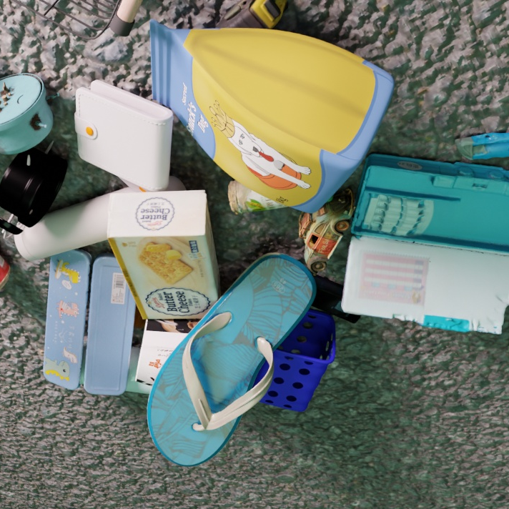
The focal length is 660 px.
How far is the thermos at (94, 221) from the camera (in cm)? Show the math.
Edges: (15, 246), (185, 189)
Real span across the view ≈ 21.6 cm
Span in pixels = √((185 - 15)² + (246 - 189)²) = 179 px
Depth = focal length × real span / span in pixels = 660 × 21.6 / 179 = 79.6 cm
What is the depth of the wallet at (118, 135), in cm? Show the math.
Edges: (77, 89), (164, 189)
Real span across the view ≈ 14.2 cm
Span in pixels = √((164 - 77)² + (189 - 89)²) = 133 px
Depth = focal length × real span / span in pixels = 660 × 14.2 / 133 = 70.5 cm
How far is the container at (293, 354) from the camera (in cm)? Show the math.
Edges: (327, 313), (275, 406)
Real span across the view ≈ 13.9 cm
Span in pixels = √((327 - 275)² + (406 - 313)²) = 107 px
Depth = focal length × real span / span in pixels = 660 × 13.9 / 107 = 85.7 cm
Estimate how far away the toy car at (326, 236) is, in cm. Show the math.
Edges: (350, 187), (304, 262)
Real span across the view ≈ 9.9 cm
Span in pixels = √((350 - 304)² + (262 - 187)²) = 88 px
Depth = focal length × real span / span in pixels = 660 × 9.9 / 88 = 74.2 cm
